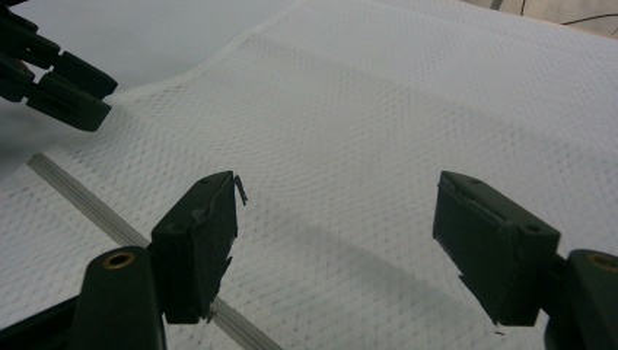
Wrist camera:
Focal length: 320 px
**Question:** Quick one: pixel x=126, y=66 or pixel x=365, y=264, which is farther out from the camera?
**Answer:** Pixel x=126, y=66.

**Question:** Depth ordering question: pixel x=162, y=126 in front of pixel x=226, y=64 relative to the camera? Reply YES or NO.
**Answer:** YES.

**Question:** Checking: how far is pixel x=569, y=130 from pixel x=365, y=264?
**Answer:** 8.0 inches.

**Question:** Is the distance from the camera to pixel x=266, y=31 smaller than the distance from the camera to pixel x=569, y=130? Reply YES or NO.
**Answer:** NO.

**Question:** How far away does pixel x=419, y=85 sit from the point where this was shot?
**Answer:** 11.1 inches.

